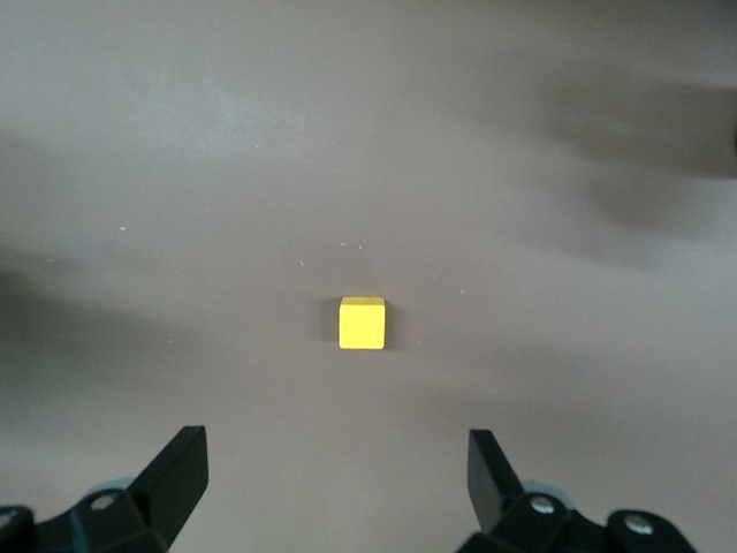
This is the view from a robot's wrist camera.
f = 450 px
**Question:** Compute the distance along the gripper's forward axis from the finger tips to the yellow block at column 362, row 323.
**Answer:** 12.6 inches

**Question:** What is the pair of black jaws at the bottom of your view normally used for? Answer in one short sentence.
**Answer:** They are normally used for gripping and holding objects.

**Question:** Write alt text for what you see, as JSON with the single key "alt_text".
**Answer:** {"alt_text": "A small yellow block on a plain grey surface, with two black gripper fingers at the bottom edge."}

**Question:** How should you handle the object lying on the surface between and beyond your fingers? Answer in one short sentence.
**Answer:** Centre your open fingers around it, then close them gently on two opposite flat sides before lifting.

